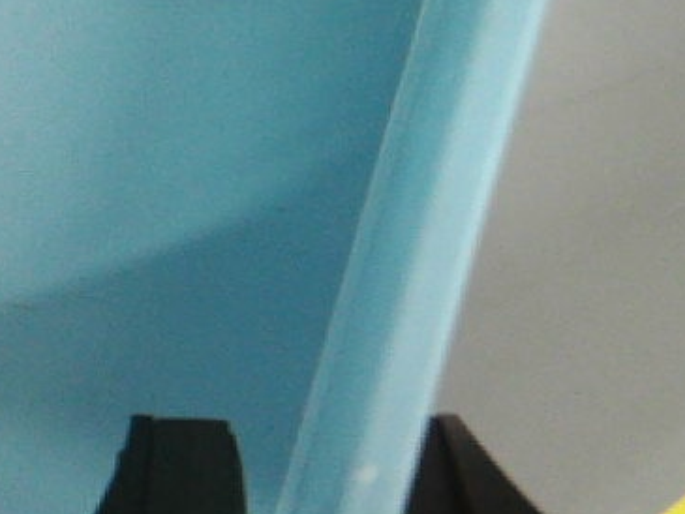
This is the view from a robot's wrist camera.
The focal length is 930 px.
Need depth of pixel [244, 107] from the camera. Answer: Close to 198 mm.
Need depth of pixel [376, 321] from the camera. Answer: Close to 160 mm.
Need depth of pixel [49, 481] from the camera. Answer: Close to 191 mm.
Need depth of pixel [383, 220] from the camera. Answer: Close to 181 mm.
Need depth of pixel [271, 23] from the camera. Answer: Close to 196 mm.
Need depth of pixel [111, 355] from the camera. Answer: Close to 195 mm.
